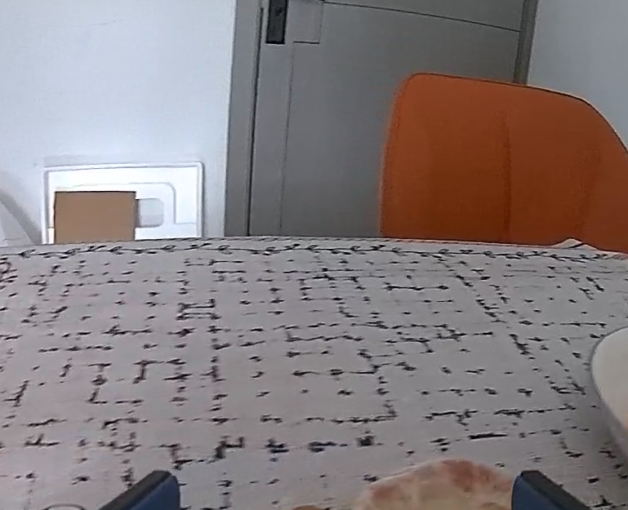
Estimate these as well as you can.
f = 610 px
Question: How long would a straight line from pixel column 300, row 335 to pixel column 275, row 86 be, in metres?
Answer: 1.398 metres.

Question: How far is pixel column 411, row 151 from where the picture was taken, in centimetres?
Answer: 76.0 centimetres.

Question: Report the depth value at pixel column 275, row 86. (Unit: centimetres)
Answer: 166.7 centimetres.

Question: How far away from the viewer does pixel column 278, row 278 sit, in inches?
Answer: 18.6 inches.

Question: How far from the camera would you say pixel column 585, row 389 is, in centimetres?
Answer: 34.3 centimetres.

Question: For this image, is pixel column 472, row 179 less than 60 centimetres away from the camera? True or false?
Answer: False.

